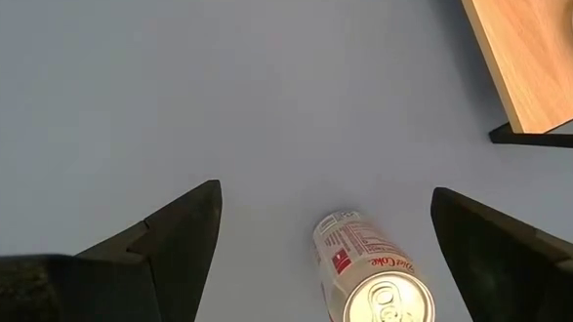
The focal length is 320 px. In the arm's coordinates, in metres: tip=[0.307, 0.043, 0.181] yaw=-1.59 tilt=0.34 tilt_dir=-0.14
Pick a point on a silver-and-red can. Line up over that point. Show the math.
Silver-and-red can: pixel (374, 291)
Spot straight below the gripper: (304, 165)
Offset right in the image ≈ 0.033 m
Offset up in the image ≈ -0.062 m
Image right, in the arm's axes = (cos(yaw), sin(yaw)) = (cos(-1.59), sin(-1.59)) = (-0.019, -1.000)
Image up, in the arm's axes = (-sin(yaw), cos(yaw)) = (1.000, -0.019)
Move = offset right · image right + offset up · image up = 0.033 · (-0.019, -1.000) + (-0.062) · (1.000, -0.019) = (-0.063, -0.032) m
New position = tip + move = (0.307, 0.043) + (-0.063, -0.032) = (0.244, 0.011) m
Distance to move = √((-0.063)² + (-0.032)²) = 0.071 m
Lined up before moving (within 0.02 m)? 0.071 ≥ 0.02, so no
